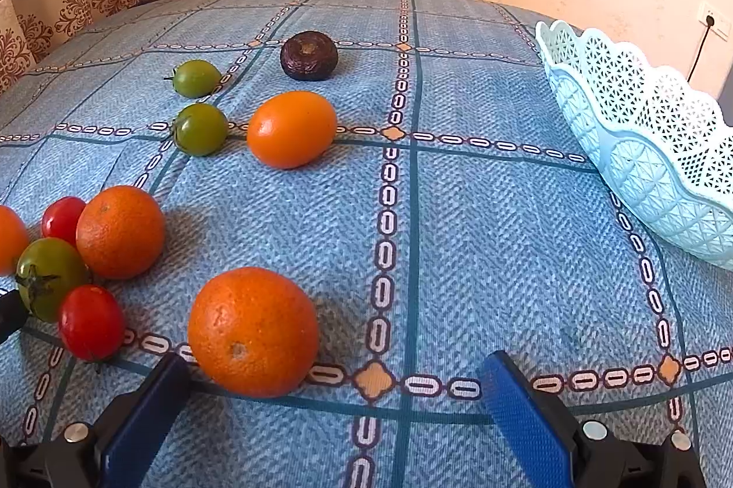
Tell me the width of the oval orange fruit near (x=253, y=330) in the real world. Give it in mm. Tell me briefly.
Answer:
Best guess: 37 mm.
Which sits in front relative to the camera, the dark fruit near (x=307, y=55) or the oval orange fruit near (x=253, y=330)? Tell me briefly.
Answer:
The oval orange fruit, it seems.
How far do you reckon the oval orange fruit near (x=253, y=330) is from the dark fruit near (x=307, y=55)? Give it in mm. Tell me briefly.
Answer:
Looks like 193 mm.
